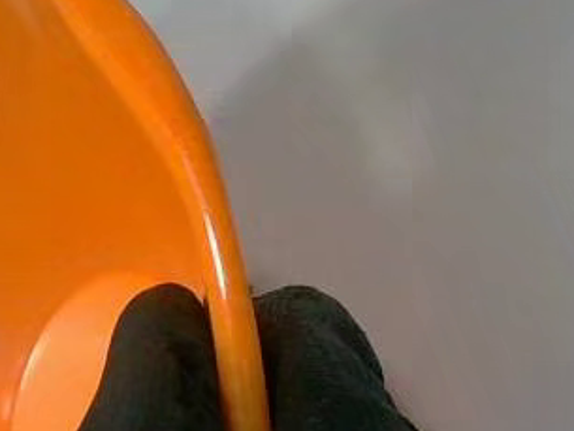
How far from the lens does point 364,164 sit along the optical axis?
0.526 feet

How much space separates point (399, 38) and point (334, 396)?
0.11m

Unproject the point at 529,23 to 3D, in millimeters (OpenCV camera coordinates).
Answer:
(42, -34, 147)

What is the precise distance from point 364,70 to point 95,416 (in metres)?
0.12

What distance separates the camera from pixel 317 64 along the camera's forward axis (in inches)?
7.07

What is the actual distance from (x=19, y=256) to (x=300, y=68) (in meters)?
0.08

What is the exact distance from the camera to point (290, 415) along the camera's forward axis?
67 mm

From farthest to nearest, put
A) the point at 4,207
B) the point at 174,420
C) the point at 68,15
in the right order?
the point at 4,207
the point at 68,15
the point at 174,420

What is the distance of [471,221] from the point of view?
141 mm

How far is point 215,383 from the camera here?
0.230ft

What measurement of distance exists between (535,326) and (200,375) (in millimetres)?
74

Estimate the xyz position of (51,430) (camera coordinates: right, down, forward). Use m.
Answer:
(-0.058, 0.053, 0.182)

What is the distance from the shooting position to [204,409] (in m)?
0.07

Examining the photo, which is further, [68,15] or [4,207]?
[4,207]

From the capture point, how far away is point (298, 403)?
0.223 ft

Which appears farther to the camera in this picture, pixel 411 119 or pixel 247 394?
pixel 411 119

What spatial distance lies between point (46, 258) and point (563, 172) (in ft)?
0.37

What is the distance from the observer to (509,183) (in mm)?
139

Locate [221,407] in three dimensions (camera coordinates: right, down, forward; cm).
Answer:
(-0.6, 1.7, 6.9)

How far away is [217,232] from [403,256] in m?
0.08

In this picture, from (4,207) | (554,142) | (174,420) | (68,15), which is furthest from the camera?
(4,207)

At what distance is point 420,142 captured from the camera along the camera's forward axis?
15.3 centimetres
